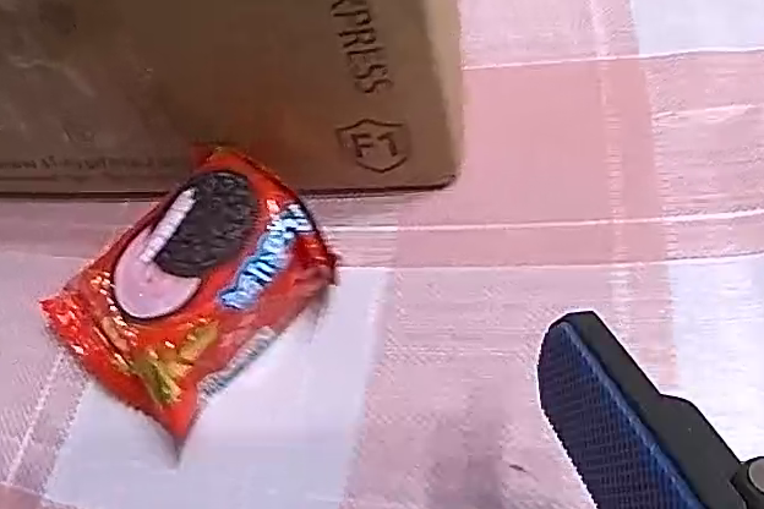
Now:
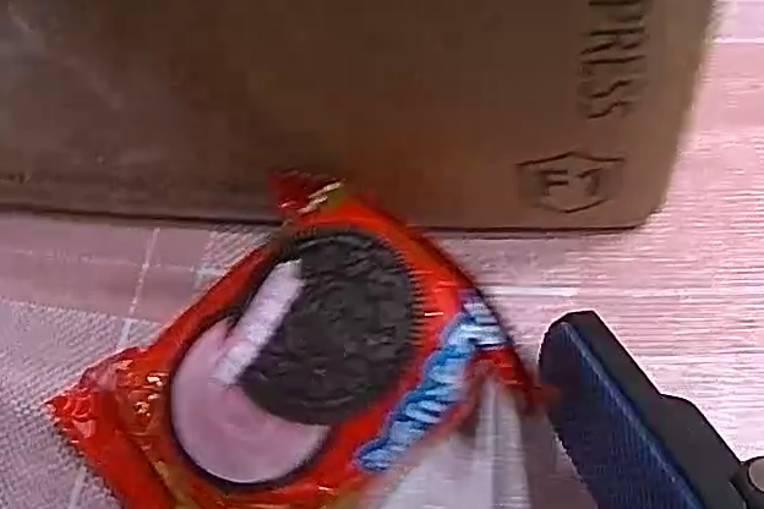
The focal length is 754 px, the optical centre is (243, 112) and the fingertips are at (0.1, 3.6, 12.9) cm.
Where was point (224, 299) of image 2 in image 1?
[150, 215]
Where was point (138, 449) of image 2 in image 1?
[96, 320]
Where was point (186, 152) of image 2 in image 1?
[137, 133]
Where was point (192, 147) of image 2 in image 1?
[141, 129]
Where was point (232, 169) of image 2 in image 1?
[166, 146]
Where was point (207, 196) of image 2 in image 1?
[153, 171]
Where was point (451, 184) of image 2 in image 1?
[297, 148]
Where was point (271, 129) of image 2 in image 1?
[186, 115]
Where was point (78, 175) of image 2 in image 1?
[71, 160]
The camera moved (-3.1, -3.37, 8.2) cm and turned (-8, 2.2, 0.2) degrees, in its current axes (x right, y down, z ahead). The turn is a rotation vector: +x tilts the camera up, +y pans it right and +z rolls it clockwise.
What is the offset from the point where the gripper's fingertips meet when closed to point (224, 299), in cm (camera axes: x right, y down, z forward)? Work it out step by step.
Same point in image 1: (150, 215)
Lens distortion: small
Corrected for the turn = (150, 215) rotated by (8, -2.2, -0.2) degrees = (122, 110)
Shift in y = 110 - 299 = -189 px
Pixels from centre = 110 - 112 = -2 px
Depth = (focal length * move down - pixels from centre * move ahead) / shift = (754 * (-3.37) - (-2) * 8.2) / (-189) = (-2540.98 - (-16.4)) / (-189) = -2524.58 / (-189) = 13.4 cm
Right of the camera = (x - centre x) * depth / focal length = (224 - 243) * 13.4 / 754 = -0.3 cm
Down from the camera = (y - centre y) * depth / focal length = (299 - 112) * 13.4 / 754 = 3.3 cm
From the fingertips = (right, down, depth) - fingertips = (-0.3, 3.3, 13.4) - (0.1, 3.6, 12.9) = (-0.4, -0.3, 0.5) cm
Would the fingertips close on that exact spot? yes
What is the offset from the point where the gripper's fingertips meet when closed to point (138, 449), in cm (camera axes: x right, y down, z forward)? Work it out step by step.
Same point in image 1: (96, 320)
Lens distortion: significant, but it mostly cancels in the depth
Corrected for the turn = (96, 320) rotated by (8, -2.2, -0.2) degrees = (71, 212)
Shift in y = 212 - 449 = -237 px
Pixels from centre = 212 - 112 = 100 px
Depth = (focal length * move down - pixels from centre * move ahead) / shift = (754 * (-3.37) - 100 * 8.2) / (-237) = (-2540.98 - 820) / (-237) = -3360.98 / (-237) = 14.2 cm
Right of the camera ≈ -2.1 cm
Down from the camera ≈ 6.9 cm
From the fingertips = (right, down, depth) - fingertips = (-2.1, 6.9, 14.2) - (0.1, 3.6, 12.9) = (-2.2, 3.3, 1.3) cm
Would the fingertips close on that exact spot? no
